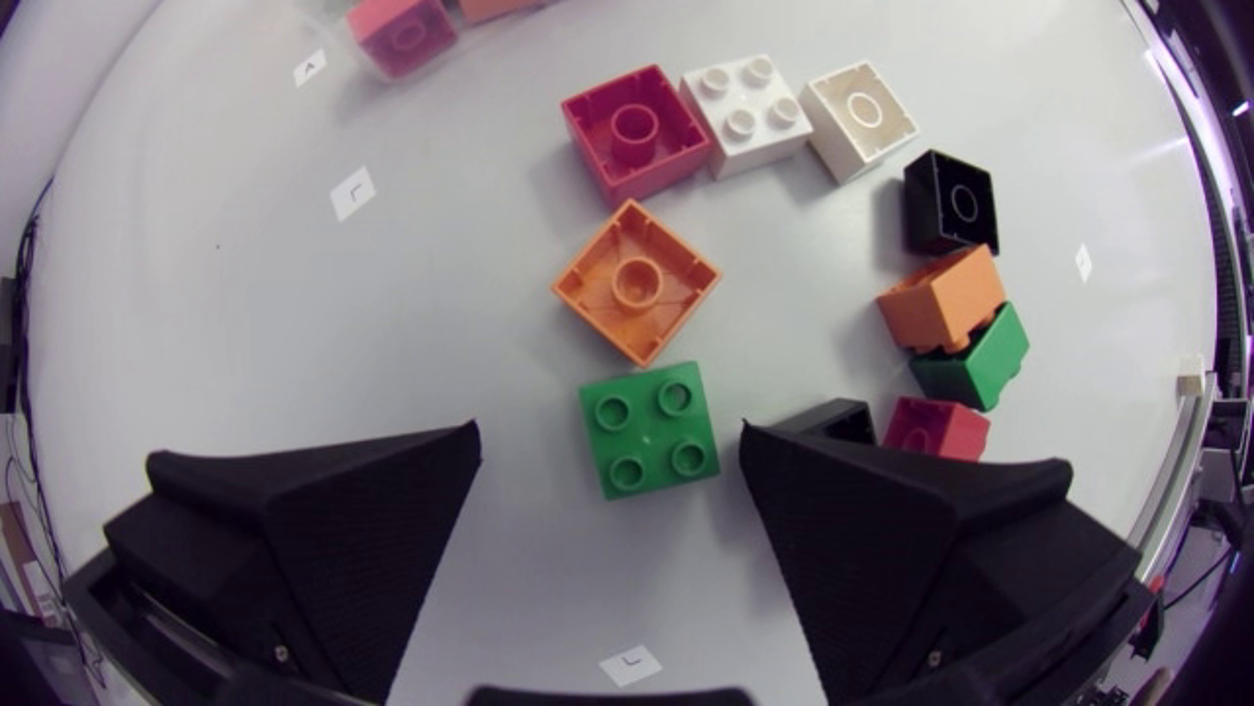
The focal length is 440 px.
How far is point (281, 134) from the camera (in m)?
0.145
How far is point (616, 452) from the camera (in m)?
0.111
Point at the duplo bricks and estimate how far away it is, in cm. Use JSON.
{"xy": [647, 430], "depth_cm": 11.1}
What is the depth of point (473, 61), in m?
0.143
